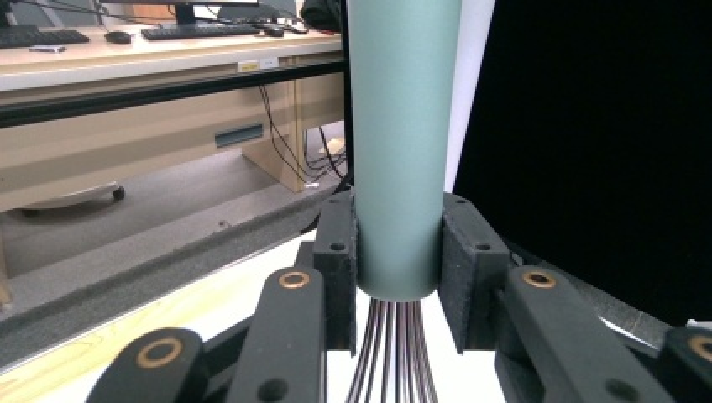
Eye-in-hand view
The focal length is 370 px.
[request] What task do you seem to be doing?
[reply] Holding up a whisk
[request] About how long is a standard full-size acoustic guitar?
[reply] About 1 metre
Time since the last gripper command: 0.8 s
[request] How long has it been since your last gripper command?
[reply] It has been 0.8 seconds since the last gripper command.
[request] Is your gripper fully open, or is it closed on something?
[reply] Closed on something
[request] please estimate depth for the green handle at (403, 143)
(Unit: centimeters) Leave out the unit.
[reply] 8.1
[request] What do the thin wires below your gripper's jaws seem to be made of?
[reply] They seem to be made of shiny metal.
